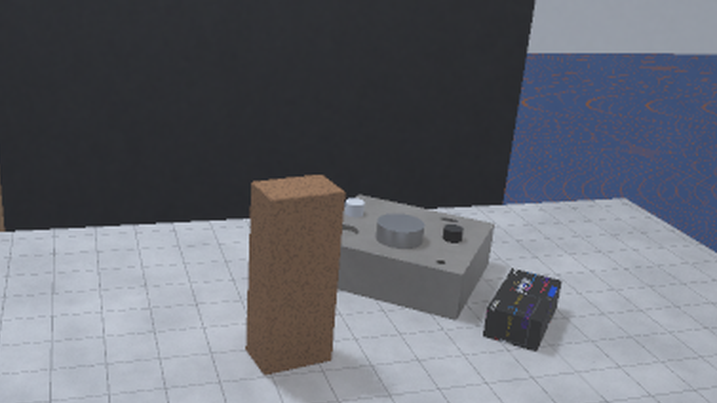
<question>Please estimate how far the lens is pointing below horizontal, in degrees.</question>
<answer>21</answer>
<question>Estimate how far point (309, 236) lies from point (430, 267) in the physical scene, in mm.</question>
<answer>145</answer>
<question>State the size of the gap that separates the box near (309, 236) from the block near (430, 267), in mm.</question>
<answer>80</answer>
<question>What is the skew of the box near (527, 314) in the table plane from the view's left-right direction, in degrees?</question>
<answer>66</answer>
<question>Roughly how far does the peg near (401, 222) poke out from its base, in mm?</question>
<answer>15</answer>
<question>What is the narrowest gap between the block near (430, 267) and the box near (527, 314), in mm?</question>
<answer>25</answer>
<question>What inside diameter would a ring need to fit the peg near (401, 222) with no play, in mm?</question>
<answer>40</answer>
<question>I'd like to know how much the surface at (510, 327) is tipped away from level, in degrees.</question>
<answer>90</answer>
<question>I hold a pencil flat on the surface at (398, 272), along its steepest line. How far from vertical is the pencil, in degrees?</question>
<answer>0</answer>
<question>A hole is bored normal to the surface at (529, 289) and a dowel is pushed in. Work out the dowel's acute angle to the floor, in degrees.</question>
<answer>90</answer>
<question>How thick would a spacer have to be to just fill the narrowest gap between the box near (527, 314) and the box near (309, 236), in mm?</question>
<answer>124</answer>
